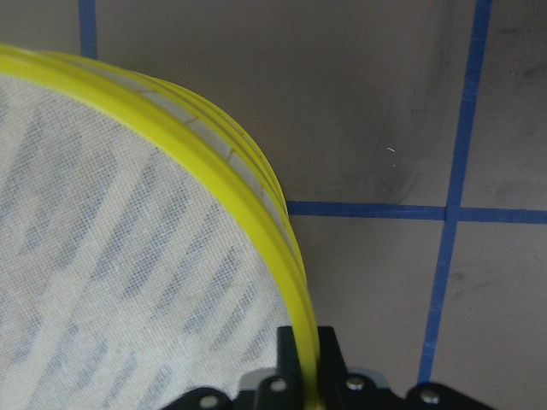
From this vantage point, how far off is the spot at pixel <61, 190>? Give it in cm. Answer in a sentence.
That's 14.1 centimeters.

I need the actual distance from the spot at pixel <61, 190> to the spot at pixel <457, 258>, not the on-screen one. Give it in cm. Tell me briefly.
About 25.1 centimeters, straight-line.

Q: distance between the spot at pixel <323, 308> and the spot at pixel <166, 374>? Give it in cm. Tell me briefly.
14.9 centimeters

Depth of the spot at pixel <457, 258> from the viewer? Give it in cm. Tell me briefly.
Approximately 28.0 centimeters.

depth from camera for the spot at pixel <323, 308>
Give it in cm. Tell me briefly.
Depth: 28.8 centimeters.

I need the actual distance from the spot at pixel <93, 355> to the spot at pixel <253, 329>, not the on-screen one. Give it in cm. Tell me briefly.
Roughly 6.7 centimeters.

quick q: the spot at pixel <479, 221> farther from cam than the spot at pixel <93, 355>? Answer yes or no.
yes

Please report the distance between the lens and the spot at pixel <253, 329>. Give it in cm. Answer in a sentence.
I'd say 15.5 centimeters.

